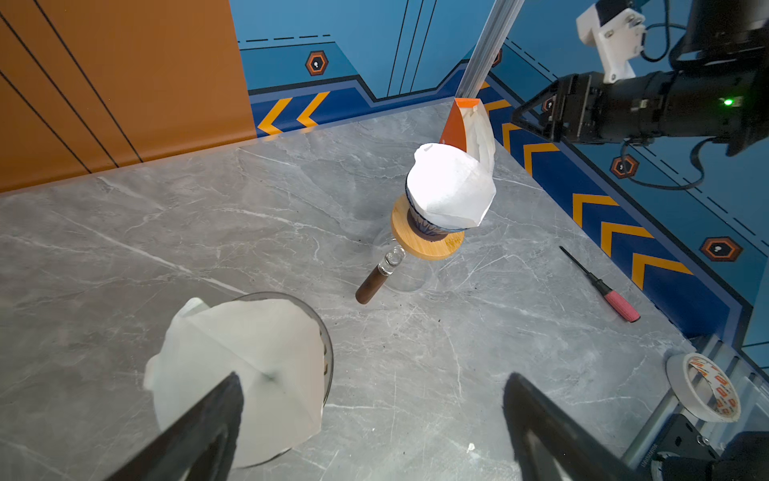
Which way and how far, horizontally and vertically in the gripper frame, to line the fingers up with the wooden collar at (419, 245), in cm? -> You'd move 5.9 cm right and 7.4 cm down.
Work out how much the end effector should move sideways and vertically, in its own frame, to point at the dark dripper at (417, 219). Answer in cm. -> It's 5.2 cm right and 3.5 cm down.
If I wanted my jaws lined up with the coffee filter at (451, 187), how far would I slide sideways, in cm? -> Something like 9.1 cm right.
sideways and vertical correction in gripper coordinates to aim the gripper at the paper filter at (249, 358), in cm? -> The gripper should go 8.1 cm left and 6.0 cm down.
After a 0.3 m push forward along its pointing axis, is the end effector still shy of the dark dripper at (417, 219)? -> no
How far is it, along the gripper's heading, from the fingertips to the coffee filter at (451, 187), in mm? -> 233 mm more.
